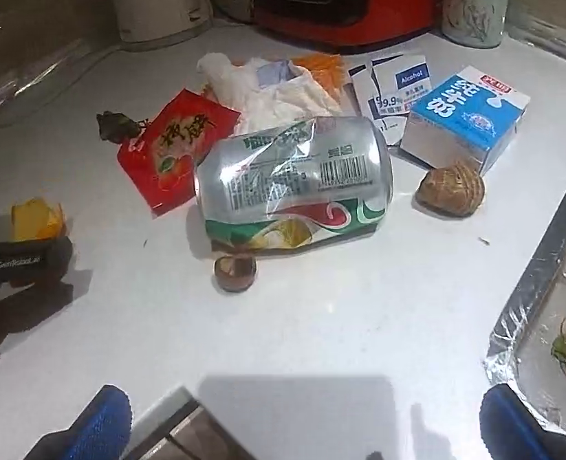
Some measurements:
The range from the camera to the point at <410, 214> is 27.1 centimeters.
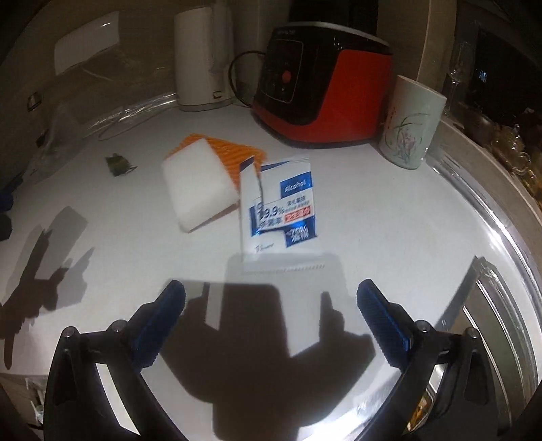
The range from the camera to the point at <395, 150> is 26.5 centimeters.
